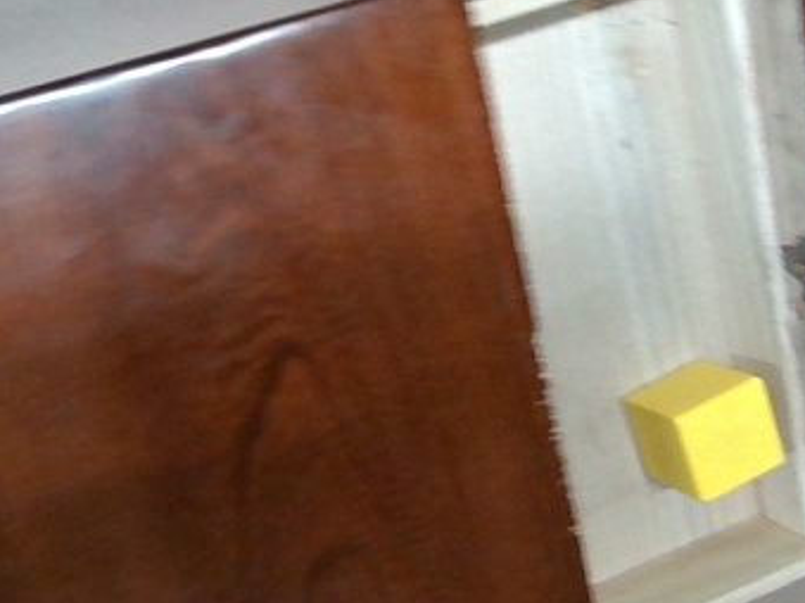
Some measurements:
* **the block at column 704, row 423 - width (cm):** 7
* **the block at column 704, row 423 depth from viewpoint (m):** 0.45
